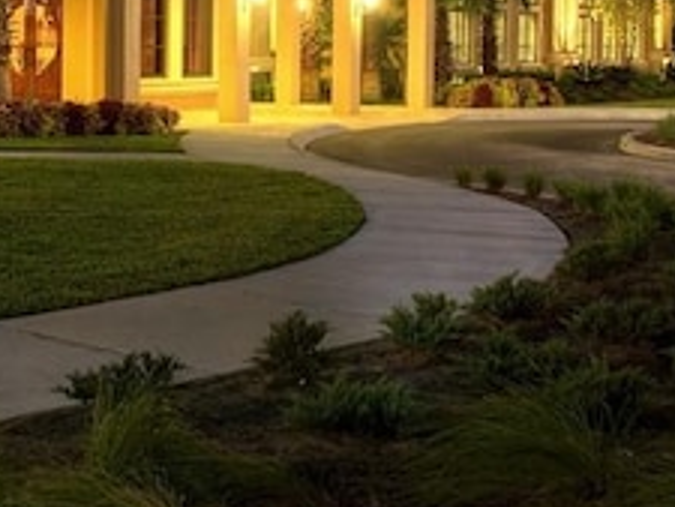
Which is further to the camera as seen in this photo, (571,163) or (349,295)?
(571,163)

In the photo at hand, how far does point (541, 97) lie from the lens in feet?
117

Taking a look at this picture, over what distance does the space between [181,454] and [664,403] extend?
7.00 feet

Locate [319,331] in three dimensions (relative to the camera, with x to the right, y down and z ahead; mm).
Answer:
(-86, 343, 6323)

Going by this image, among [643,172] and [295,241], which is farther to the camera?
[643,172]

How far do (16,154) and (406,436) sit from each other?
13244 millimetres

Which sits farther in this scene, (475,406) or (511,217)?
(511,217)

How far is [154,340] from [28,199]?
20.5ft

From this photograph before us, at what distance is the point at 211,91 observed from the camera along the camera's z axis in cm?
2871

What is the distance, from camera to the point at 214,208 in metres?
13.0

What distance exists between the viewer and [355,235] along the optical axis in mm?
11542

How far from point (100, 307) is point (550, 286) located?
8.77ft

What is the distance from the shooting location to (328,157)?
64.6 feet

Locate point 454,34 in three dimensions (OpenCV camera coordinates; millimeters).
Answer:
(3267, -6159, 39633)

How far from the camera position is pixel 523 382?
607 centimetres

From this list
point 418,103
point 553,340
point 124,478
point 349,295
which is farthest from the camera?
point 418,103

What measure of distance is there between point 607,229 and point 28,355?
6.11m

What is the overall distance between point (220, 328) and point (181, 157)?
11.0 metres

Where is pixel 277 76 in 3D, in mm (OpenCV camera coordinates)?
(-1314, -3885, 30689)

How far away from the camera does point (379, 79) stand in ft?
117

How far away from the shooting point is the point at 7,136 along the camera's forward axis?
20.8 metres

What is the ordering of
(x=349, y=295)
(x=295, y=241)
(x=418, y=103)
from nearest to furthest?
(x=349, y=295) < (x=295, y=241) < (x=418, y=103)

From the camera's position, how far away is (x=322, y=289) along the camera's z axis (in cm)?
898
